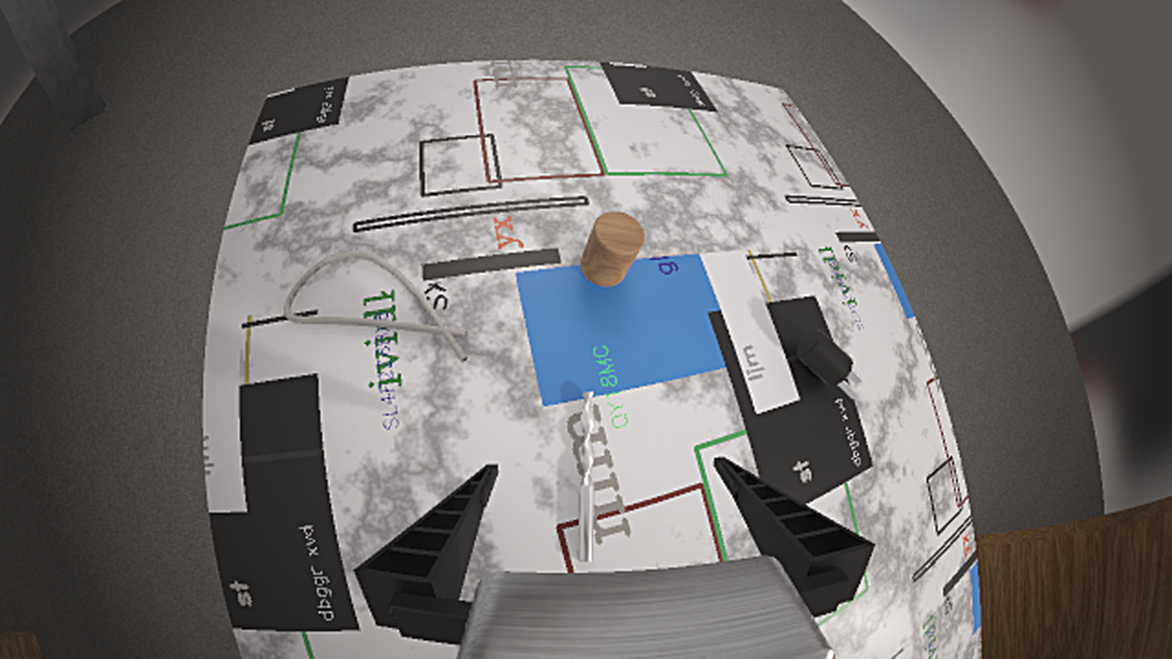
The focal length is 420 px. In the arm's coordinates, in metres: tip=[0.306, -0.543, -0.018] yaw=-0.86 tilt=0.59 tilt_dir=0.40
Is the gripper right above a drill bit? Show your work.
Drill bit: at (586, 484)
Going straight down, the gripper lands at: (588, 472)
Gap right in the picture ~ -0.002 m
Gap up in the picture ~ -0.007 m
Picture right, in the arm's axes = (cos(yaw), sin(yaw)) = (cos(-0.86), sin(-0.86)) = (0.652, -0.758)
Picture up, in the arm's axes = (-sin(yaw), cos(yaw)) = (0.758, 0.652)
Move = gap right * picture right + gap up * picture up = -0.002 * (0.652, -0.758) + (-0.007) * (0.758, 0.652) = (-0.007, -0.003) m
Target = tip + move = (0.306, -0.543) + (-0.007, -0.003) = (0.299, -0.546) m
Length of the move = sqrt((-0.007)**2 + (-0.003)**2) = 0.008 m
Lined up (within 0.02 m)? 0.008 < 0.02, so yes
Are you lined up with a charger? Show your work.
Charger: at (828, 361)
Going straight down, the gripper lands at: (588, 472)
Gap right in the picture ~ 0.149 m
Gap up in the picture ~ 0.055 m
Picture right, in the arm's axes = (cos(yaw), sin(yaw)) = (cos(-0.86), sin(-0.86)) = (0.652, -0.758)
Picture up, in the arm's axes = (-sin(yaw), cos(yaw)) = (0.758, 0.652)
Move = gap right * picture right + gap up * picture up = 0.149 * (0.652, -0.758) + 0.055 * (0.758, 0.652) = (0.139, -0.077) m
Target = tip + move = (0.306, -0.543) + (0.139, -0.077) = (0.445, -0.620) m
Length of the move = sqrt(0.139**2 + (-0.077)**2) = 0.159 m
Lined up (within 0.02 m)? 0.159 >= 0.02, so no
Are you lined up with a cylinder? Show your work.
Cylinder: at (612, 248)
Going straight down, the gripper lands at: (588, 472)
Gap right in the picture ~ 0.007 m
Gap up in the picture ~ 0.105 m
Picture right, in the arm's axes = (cos(yaw), sin(yaw)) = (cos(-0.86), sin(-0.86)) = (0.652, -0.758)
Picture up, in the arm's axes = (-sin(yaw), cos(yaw)) = (0.758, 0.652)
Move = gap right * picture right + gap up * picture up = 0.007 * (0.652, -0.758) + 0.105 * (0.758, 0.652) = (0.084, 0.063) m
Target = tip + move = (0.306, -0.543) + (0.084, 0.063) = (0.390, -0.480) m
Length of the move = sqrt(0.084**2 + 0.063**2) = 0.105 m
Lined up (within 0.02 m)? 0.105 >= 0.02, so no
